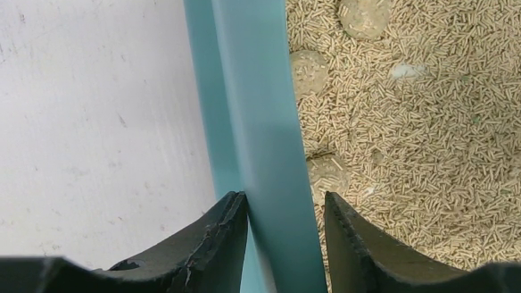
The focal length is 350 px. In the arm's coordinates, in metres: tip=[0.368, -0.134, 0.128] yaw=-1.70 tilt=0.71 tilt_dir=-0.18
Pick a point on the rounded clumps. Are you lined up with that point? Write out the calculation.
Rounded clumps: pixel (363, 8)
Spot straight below the gripper: (286, 198)
Offset right in the picture ≈ 0.047 m
Offset up in the picture ≈ 0.094 m
Picture right, in the arm's axes = (cos(yaw), sin(yaw)) = (cos(-1.70), sin(-1.70)) = (-0.129, -0.992)
Picture up, in the arm's axes = (-sin(yaw), cos(yaw)) = (0.992, -0.129)
Move = offset right * picture right + offset up * picture up = 0.047 * (-0.129, -0.992) + 0.094 * (0.992, -0.129) = (0.087, -0.059) m
Goal = tip + move = (0.368, -0.134) + (0.087, -0.059) = (0.455, -0.193) m
Distance to move = sqrt(0.087^2 + (-0.059)^2) = 0.105 m
Lined up (within 0.02 m)? 0.105 >= 0.02, so no
